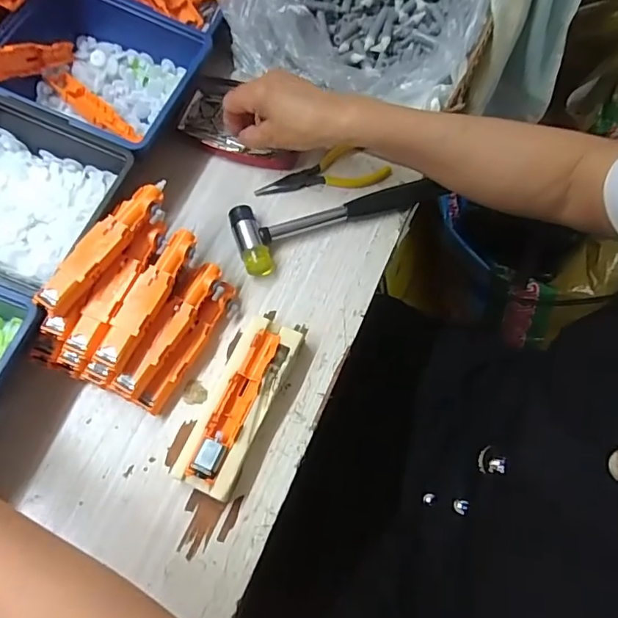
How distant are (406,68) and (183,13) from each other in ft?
0.775

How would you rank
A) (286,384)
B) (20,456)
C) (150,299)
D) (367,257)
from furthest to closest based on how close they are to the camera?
(20,456) > (367,257) > (286,384) > (150,299)

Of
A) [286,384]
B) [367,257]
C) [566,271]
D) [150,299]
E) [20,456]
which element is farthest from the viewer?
[566,271]

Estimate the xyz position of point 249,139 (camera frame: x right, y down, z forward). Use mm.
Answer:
(-53, -152, 458)

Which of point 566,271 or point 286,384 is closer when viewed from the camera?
point 286,384

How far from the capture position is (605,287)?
0.838 meters

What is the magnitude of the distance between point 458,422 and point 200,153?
35.7 cm

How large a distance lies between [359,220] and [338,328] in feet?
0.348

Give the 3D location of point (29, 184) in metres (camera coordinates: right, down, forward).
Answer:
(-0.245, -0.109, 0.450)

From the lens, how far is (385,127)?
40.8 centimetres

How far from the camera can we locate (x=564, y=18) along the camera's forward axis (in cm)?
47.4

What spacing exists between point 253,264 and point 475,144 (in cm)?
20.2

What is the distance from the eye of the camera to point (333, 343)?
17.07 inches

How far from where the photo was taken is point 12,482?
21.02 inches

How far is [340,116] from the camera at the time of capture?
41.2cm

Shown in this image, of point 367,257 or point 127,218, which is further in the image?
point 367,257

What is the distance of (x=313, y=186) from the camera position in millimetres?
488

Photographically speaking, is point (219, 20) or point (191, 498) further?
point (219, 20)

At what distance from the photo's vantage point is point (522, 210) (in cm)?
42.9

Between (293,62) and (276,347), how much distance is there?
0.920 feet

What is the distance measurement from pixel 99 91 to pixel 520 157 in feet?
1.306

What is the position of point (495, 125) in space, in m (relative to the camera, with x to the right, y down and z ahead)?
(0.146, -0.145, 0.403)

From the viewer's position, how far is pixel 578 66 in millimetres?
663
